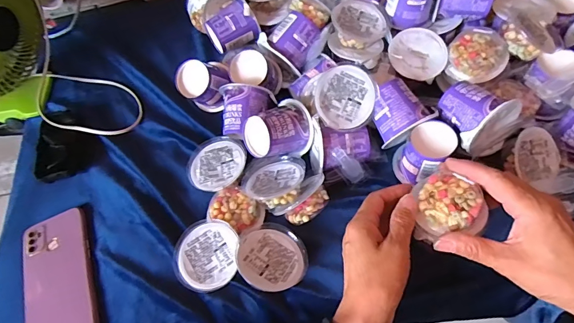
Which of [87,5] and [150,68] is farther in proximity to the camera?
[87,5]

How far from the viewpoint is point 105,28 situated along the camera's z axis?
2.278 feet

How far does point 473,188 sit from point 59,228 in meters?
0.470

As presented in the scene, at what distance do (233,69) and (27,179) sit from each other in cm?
32.4

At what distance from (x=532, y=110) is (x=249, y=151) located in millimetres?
323

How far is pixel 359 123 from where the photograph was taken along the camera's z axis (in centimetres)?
42.5

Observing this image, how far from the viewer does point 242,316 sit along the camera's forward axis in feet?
1.272

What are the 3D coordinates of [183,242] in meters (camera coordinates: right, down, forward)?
(-0.114, 0.088, 0.410)

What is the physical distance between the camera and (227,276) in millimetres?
383

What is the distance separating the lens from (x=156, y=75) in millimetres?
576

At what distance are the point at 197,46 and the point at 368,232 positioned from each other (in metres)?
0.433

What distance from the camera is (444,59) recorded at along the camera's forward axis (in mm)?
453

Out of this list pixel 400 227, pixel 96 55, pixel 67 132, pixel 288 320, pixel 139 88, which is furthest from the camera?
pixel 96 55

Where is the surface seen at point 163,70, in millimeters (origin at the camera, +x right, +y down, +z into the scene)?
(-192, -141, 582)

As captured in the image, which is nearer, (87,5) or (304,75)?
(304,75)

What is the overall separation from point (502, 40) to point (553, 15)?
0.091m

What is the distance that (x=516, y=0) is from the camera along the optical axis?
48.0 cm

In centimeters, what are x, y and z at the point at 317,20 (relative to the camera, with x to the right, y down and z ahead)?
(3.9, -17.9, 48.3)

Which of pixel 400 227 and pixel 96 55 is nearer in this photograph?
pixel 400 227

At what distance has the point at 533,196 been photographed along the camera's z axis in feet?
0.984

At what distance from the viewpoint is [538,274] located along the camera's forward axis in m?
0.295

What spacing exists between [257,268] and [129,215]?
0.186m

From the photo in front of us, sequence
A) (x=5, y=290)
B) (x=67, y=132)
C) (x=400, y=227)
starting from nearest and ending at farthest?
(x=400, y=227) → (x=5, y=290) → (x=67, y=132)
